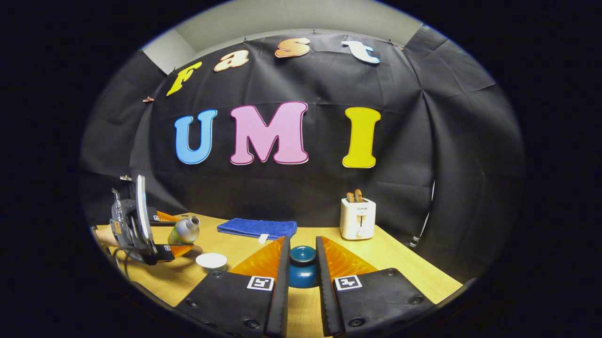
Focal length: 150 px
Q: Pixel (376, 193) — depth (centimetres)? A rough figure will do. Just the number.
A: 64
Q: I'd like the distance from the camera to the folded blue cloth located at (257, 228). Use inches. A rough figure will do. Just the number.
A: 26
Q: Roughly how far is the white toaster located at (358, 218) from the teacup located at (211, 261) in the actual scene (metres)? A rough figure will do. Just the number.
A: 0.49
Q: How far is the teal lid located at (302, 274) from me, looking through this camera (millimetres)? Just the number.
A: 91
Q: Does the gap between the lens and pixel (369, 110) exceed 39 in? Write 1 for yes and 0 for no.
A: 0
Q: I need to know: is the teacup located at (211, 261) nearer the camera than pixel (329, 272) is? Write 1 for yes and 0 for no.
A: 0
